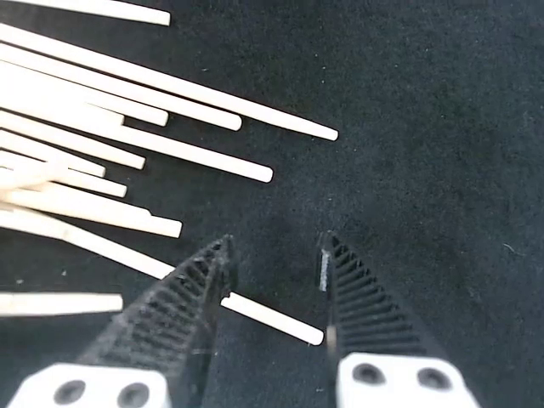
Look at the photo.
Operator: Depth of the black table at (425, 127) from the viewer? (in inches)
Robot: 6.5 inches
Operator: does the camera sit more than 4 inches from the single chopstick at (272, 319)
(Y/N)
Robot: Y
